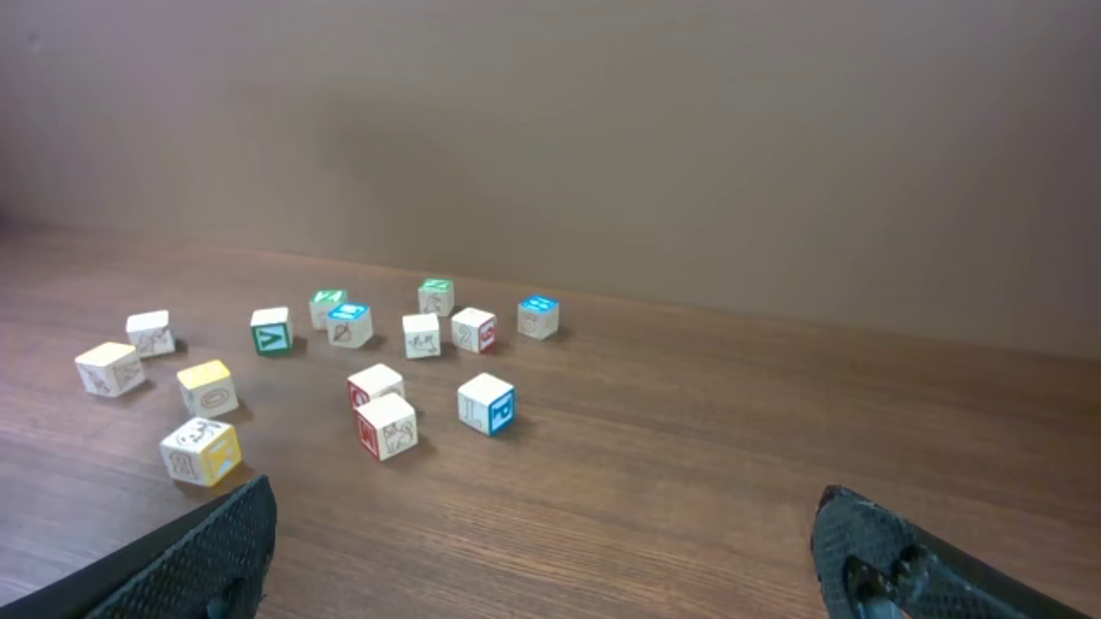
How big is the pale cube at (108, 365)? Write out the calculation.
Real span ≈ 4.0 cm
Edges: (100, 347), (121, 394)
Span in pixels = √((121 − 100)² + (394 − 347)²) = 51 px
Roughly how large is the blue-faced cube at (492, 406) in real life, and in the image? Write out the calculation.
Real span ≈ 4.4 cm
Edges: (460, 390), (514, 417)
Span in pixels = √((514 − 460)² + (417 − 390)²) = 60 px
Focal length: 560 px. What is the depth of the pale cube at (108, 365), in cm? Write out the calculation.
Distance from the camera = focal length × real span / span in pixels = 560 × 4.0 / 51 = 43.9 cm
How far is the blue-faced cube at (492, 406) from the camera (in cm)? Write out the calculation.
Distance from the camera = focal length × real span / span in pixels = 560 × 4.4 / 60 = 41.1 cm
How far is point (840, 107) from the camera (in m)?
0.508
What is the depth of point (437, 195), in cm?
64.7
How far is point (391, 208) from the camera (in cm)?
67.1
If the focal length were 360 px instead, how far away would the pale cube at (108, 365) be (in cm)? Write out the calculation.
Distance from the camera = focal length × real span / span in pixels = 360 × 4.0 / 51 = 28.2 cm
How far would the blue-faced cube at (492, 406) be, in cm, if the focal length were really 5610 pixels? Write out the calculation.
Distance from the camera = focal length × real span / span in pixels = 5610 × 4.4 / 60 = 411.4 cm
